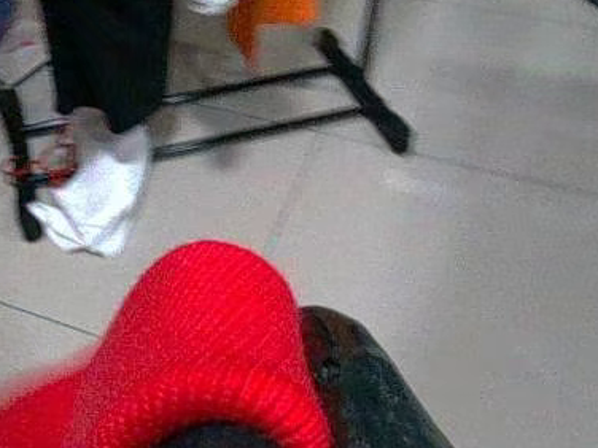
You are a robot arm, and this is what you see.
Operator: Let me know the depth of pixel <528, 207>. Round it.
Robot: Close to 107 centimetres.
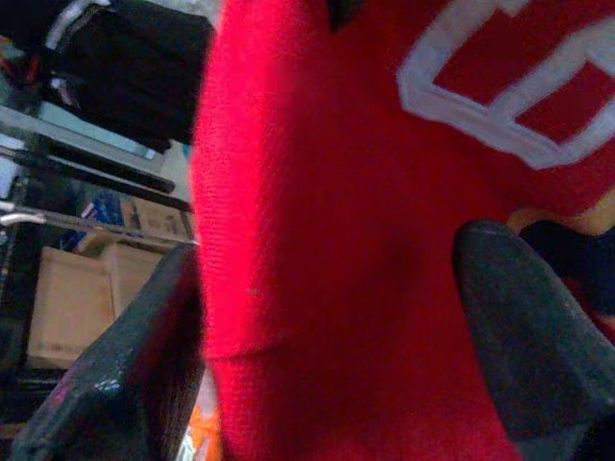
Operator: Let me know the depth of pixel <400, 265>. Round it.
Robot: Close to 10 centimetres.
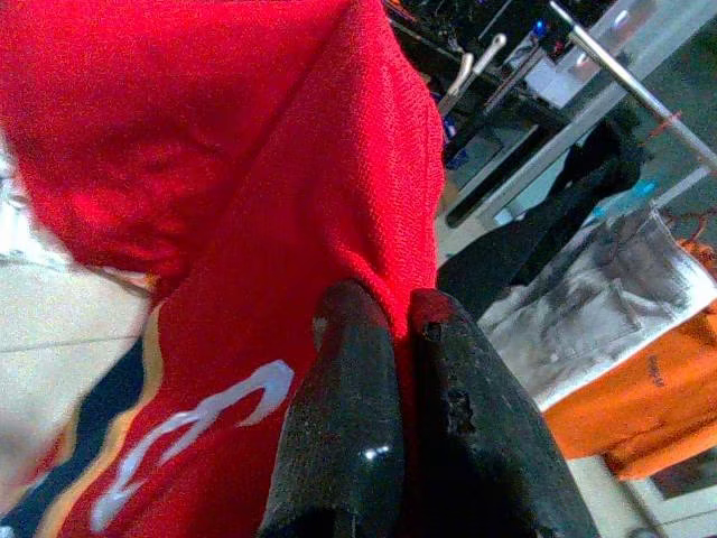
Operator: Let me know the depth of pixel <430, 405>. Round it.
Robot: Close to 7 centimetres.
